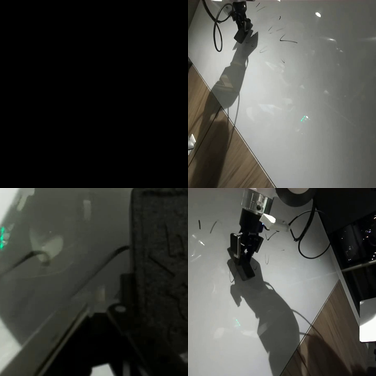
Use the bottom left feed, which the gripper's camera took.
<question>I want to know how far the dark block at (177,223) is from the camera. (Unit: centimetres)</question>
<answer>~15.8cm</answer>
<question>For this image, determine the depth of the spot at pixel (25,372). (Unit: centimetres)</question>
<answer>~9.2cm</answer>
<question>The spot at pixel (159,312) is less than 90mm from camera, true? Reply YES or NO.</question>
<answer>NO</answer>
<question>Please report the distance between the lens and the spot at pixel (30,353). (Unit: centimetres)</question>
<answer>~10.0cm</answer>
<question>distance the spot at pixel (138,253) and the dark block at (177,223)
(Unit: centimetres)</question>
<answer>~2.7cm</answer>
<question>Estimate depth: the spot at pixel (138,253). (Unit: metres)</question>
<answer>~0.155m</answer>
